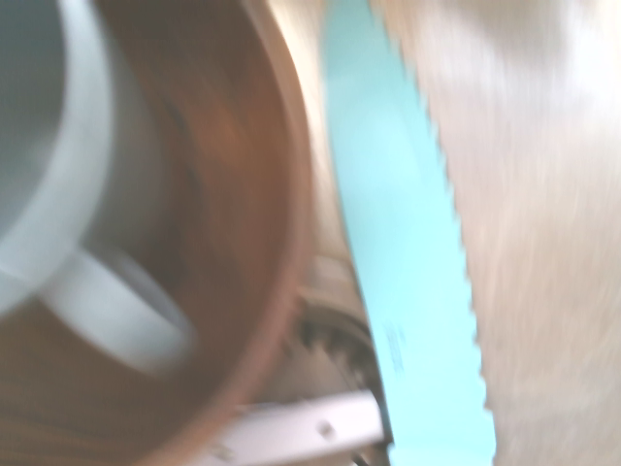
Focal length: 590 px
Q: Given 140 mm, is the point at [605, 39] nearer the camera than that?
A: No.
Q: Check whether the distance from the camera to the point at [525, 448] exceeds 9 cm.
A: Yes.
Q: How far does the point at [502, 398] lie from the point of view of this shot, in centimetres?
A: 20.5 cm.
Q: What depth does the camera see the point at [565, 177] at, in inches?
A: 8.2 in.
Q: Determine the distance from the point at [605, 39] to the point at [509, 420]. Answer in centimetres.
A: 13.8 cm.
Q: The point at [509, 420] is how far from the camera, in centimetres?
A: 20.4 cm.
